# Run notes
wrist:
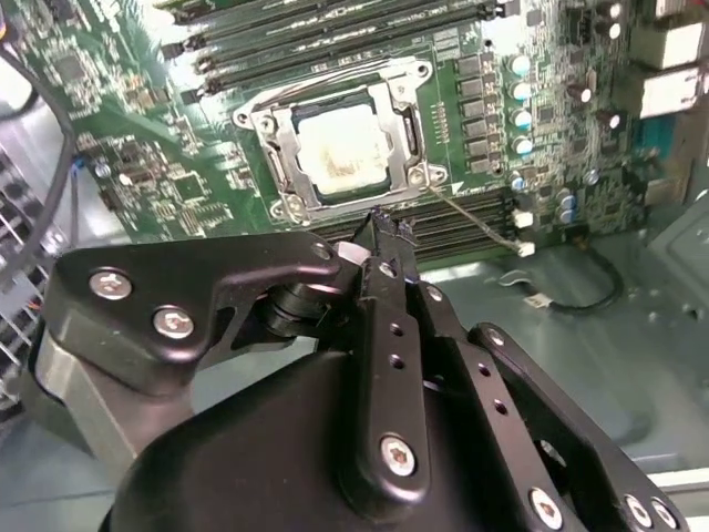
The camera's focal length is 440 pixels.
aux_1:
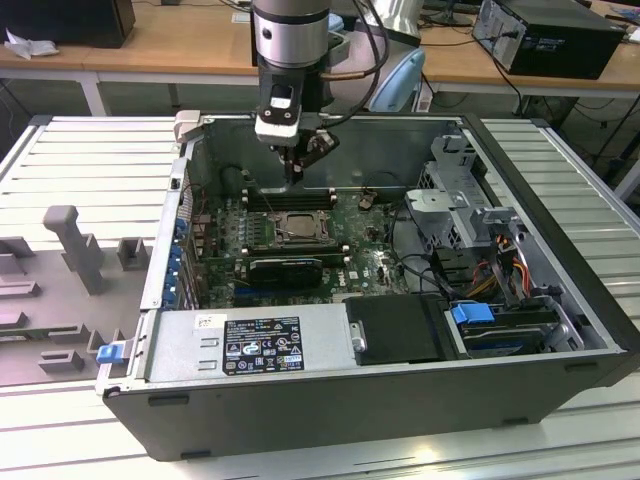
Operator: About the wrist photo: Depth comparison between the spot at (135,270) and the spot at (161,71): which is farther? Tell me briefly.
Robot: The farther one is the spot at (161,71).
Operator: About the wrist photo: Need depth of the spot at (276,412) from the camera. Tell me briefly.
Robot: It's about 2.7 inches away.
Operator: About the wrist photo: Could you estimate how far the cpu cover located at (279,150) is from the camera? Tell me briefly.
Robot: 9.1 inches, roughly.
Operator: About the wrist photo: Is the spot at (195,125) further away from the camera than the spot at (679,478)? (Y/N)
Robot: Y
